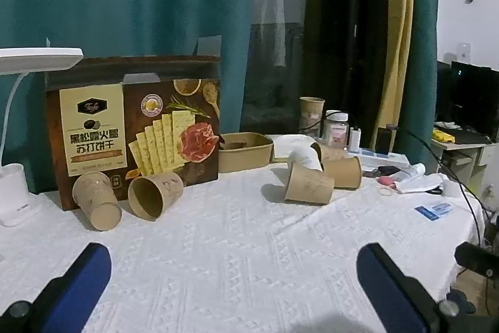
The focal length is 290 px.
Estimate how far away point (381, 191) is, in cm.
59.5
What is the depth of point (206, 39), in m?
0.613
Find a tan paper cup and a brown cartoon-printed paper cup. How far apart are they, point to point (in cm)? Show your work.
Tan paper cup: pixel (149, 202), depth ≈ 50.1 cm
Brown cartoon-printed paper cup: pixel (308, 184), depth ≈ 52.2 cm
Offset across the image ≈ 28.6 cm
Depth offset = 52.2 − 50.1 = 2.1 cm
Distance = √(offset across the image² + depth offset²) = √(28.6² + 2.1²) = 28.7 cm
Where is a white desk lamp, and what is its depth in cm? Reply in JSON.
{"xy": [12, 204], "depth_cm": 41.8}
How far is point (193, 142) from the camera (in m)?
0.581
